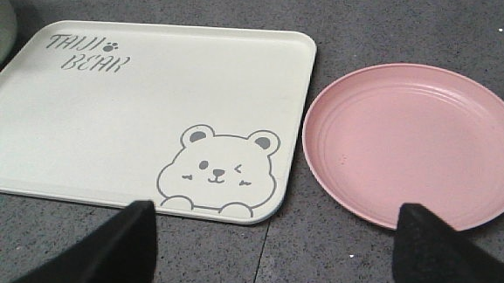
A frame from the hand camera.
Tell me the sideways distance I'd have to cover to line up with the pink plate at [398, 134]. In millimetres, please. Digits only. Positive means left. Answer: -119
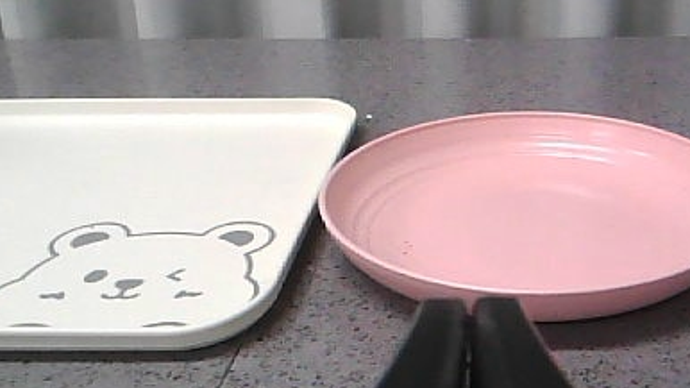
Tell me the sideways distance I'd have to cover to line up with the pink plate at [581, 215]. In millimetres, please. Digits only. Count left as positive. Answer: -56
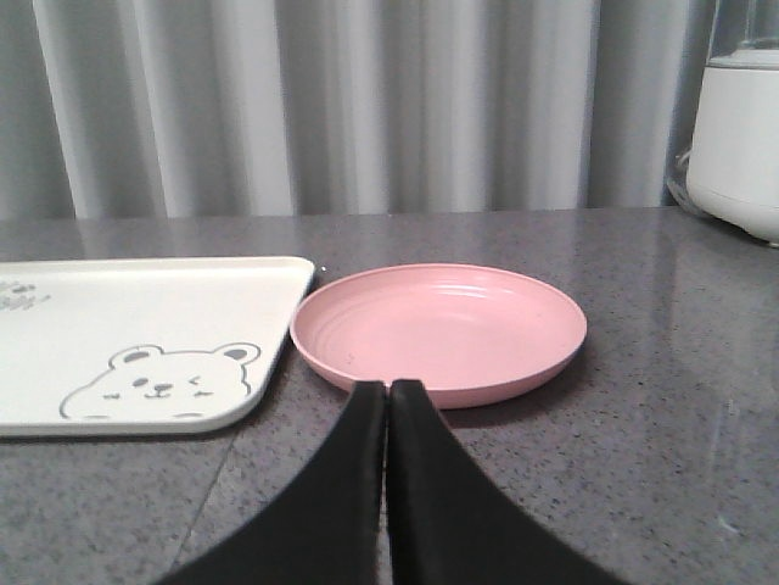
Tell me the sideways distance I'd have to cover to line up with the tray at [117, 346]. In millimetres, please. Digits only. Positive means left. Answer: +190
